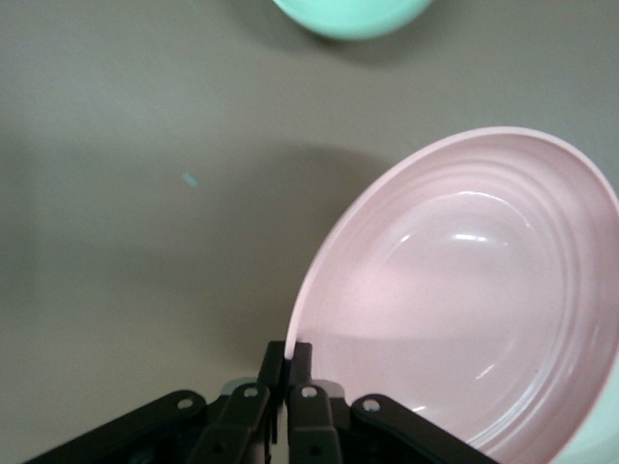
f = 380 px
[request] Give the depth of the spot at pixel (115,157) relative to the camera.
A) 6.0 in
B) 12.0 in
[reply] B
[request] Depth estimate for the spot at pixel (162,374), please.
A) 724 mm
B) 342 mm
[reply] B
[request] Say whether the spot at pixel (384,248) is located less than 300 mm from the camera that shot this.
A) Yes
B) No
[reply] A
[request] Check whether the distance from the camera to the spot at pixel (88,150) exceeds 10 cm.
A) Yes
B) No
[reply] A
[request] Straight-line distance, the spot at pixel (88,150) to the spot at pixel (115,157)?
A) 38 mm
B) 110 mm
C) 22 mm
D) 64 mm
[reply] C
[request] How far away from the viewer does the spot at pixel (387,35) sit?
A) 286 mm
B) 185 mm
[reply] A
